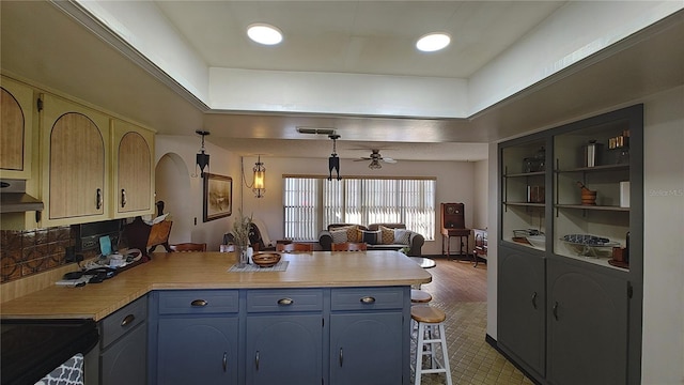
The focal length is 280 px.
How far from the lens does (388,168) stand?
6871 millimetres

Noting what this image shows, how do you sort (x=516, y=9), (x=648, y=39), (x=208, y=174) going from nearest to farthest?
(x=648, y=39) < (x=516, y=9) < (x=208, y=174)

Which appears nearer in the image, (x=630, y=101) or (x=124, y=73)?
(x=124, y=73)

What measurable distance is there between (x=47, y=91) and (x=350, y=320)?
7.18ft

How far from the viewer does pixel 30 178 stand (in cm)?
139

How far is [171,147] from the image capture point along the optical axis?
3.47 m

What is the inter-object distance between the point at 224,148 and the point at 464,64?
15.3 feet

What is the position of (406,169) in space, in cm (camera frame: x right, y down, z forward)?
(161, -57, 697)

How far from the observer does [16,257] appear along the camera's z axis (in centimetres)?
162

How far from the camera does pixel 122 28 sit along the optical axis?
3.35ft

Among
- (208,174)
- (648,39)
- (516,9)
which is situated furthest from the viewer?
(208,174)

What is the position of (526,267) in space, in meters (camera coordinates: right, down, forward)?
(1.61, 0.66, 2.44)

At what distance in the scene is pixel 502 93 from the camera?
1.67 metres

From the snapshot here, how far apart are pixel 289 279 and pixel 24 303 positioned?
1440mm

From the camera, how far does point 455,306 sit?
395 centimetres

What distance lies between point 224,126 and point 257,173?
3.92 meters

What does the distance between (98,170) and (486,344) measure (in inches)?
147

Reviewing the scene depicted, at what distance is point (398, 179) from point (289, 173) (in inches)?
105

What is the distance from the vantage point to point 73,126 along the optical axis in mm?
1642

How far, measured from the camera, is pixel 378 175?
22.4 ft

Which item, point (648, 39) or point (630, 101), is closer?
point (648, 39)

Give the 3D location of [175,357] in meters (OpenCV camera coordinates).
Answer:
(-1.11, 1.10, 1.86)

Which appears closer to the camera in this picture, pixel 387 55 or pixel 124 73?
pixel 124 73
